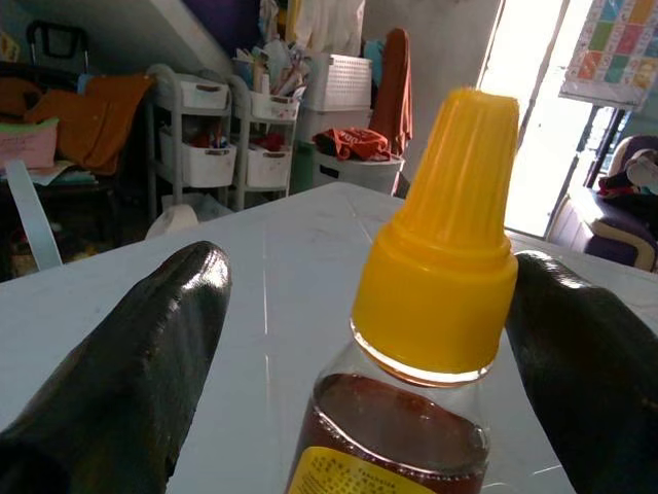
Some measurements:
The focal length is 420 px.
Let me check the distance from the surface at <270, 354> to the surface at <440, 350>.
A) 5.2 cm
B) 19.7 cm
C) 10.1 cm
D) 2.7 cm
B

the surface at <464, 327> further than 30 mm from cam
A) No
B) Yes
B

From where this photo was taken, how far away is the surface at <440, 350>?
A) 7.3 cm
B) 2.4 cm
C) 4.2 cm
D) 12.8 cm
A

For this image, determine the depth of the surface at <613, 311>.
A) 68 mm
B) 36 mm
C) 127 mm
A

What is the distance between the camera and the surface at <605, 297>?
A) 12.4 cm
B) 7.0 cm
B

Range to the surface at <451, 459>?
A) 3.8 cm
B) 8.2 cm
B

